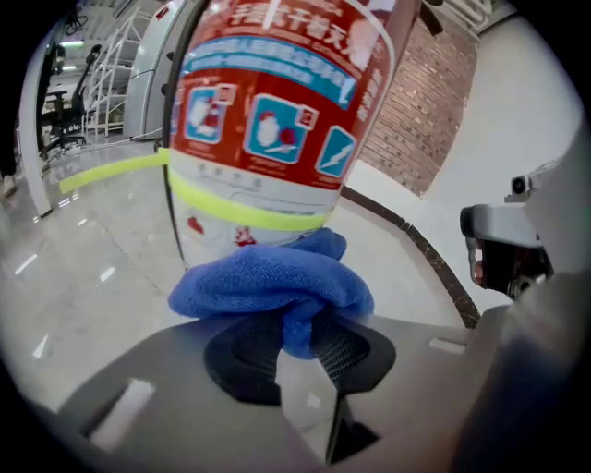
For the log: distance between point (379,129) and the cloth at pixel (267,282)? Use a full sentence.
The distance separating point (379,129) and the cloth at pixel (267,282) is roughly 1.364 m.

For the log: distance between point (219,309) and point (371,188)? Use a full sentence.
The distance separating point (219,309) and point (371,188) is roughly 1.304 m.

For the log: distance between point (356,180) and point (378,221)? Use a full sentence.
The distance separating point (356,180) and point (378,221) is roughly 0.388 m.

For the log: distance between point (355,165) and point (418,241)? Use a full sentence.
The distance separating point (355,165) and point (418,241) is roughly 0.811 m.

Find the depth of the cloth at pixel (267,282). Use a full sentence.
The z-distance from the camera to the cloth at pixel (267,282) is 0.076 m.

